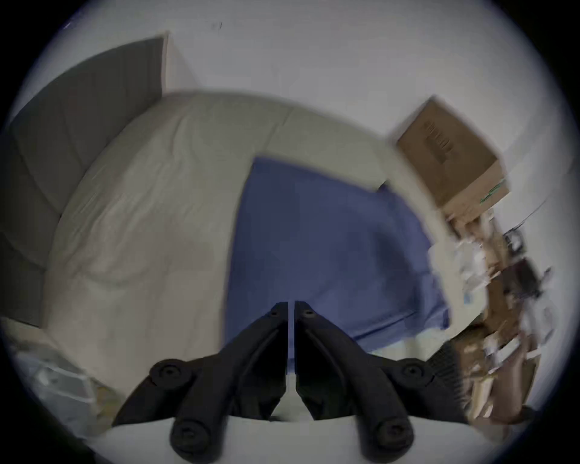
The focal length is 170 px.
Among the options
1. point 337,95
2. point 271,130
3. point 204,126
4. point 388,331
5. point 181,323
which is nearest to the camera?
point 181,323

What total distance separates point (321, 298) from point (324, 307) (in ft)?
0.057

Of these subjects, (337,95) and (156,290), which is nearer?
(156,290)

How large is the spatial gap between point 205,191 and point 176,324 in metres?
0.261

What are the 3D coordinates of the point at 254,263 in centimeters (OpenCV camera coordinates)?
(-6.2, 5.4, 29.1)

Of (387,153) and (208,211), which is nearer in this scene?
(208,211)

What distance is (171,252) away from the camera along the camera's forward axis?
0.252 metres

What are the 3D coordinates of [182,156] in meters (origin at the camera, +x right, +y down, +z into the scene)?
(-0.274, -0.195, 0.354)

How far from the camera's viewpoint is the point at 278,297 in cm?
27.5

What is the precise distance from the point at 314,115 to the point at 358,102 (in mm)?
345

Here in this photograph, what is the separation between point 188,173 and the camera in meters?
0.336

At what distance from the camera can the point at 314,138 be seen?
56.3cm

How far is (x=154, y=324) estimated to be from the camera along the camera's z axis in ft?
0.616

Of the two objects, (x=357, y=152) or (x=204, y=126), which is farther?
(x=357, y=152)

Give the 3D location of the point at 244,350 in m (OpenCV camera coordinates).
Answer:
(-0.019, 0.050, 0.060)

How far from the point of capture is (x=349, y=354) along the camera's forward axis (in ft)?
0.184

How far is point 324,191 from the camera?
17.19 inches

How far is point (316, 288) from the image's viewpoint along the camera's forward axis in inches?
11.93

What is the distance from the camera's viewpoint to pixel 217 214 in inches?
12.37

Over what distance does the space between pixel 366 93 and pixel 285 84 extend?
1.498ft

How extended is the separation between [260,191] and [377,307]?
363 mm

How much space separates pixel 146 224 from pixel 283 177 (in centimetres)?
32.7

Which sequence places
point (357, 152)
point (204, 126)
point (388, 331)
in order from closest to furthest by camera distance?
point (388, 331) < point (204, 126) < point (357, 152)
